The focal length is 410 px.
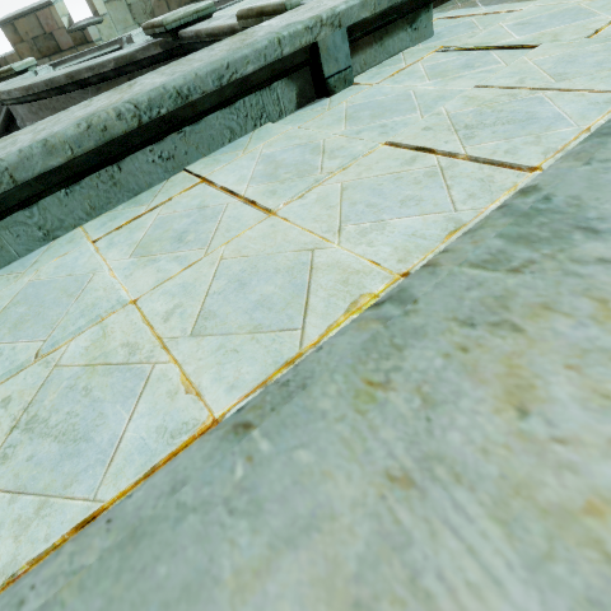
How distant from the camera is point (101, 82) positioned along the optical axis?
20.9 feet

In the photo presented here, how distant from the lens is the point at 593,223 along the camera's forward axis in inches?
24.4

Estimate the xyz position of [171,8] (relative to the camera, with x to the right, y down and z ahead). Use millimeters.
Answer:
(-4597, -10156, 12990)

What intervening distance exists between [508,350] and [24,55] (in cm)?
1745

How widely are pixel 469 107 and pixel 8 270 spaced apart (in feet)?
9.70

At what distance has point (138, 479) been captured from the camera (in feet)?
3.83

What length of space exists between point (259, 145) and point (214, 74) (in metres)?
0.54

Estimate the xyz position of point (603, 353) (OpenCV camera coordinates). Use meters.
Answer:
(0.32, 0.05, 0.47)

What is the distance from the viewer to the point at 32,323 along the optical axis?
1853mm

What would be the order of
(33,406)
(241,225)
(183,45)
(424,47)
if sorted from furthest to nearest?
(183,45)
(424,47)
(241,225)
(33,406)

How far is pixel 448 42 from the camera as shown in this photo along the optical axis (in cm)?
354

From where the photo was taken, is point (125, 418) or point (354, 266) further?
point (354, 266)

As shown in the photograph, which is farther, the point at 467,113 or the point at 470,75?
the point at 470,75

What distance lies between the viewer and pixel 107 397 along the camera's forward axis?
142 centimetres

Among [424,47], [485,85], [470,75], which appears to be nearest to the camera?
[485,85]

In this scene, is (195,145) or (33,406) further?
(195,145)

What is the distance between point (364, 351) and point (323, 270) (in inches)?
44.4

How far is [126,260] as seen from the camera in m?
2.13

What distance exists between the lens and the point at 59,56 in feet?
40.5

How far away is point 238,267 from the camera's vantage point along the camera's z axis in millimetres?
1809

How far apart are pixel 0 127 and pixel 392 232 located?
1027cm

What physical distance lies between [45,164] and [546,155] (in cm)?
263

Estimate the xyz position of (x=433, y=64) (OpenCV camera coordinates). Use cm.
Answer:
(100, -192, 322)
